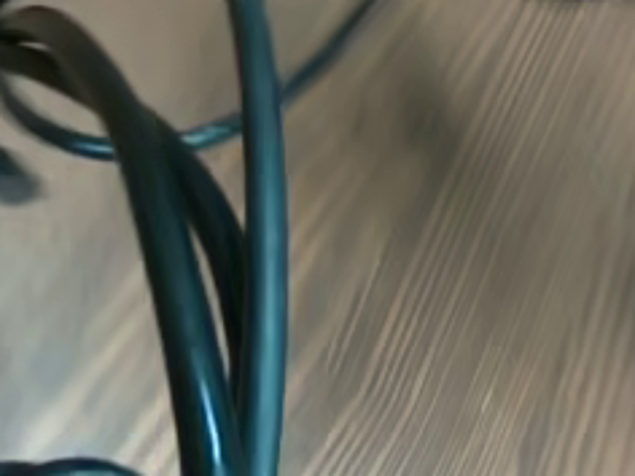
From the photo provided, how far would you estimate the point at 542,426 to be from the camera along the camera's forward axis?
0.357 m

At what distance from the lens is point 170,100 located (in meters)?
0.333

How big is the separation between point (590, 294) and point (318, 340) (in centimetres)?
14.0

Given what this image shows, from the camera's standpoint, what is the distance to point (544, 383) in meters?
0.367

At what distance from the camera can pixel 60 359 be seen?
0.908ft

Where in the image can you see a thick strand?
(254, 235)

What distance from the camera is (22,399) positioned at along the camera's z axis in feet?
0.872

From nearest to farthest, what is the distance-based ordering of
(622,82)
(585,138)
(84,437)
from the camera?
1. (84,437)
2. (585,138)
3. (622,82)

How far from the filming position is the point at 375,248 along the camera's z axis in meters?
0.352

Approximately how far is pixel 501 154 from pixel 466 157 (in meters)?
0.020

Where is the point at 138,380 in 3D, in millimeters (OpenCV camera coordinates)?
(-60, 48, 286)

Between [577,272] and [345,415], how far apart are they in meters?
0.140

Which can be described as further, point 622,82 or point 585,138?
point 622,82

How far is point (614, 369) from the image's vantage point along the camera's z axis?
0.387 m

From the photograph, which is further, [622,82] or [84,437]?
[622,82]

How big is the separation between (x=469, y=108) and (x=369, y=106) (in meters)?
0.053

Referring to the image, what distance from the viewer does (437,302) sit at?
1.169 feet

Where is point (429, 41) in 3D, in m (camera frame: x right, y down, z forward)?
(0.049, -0.088, 0.409)
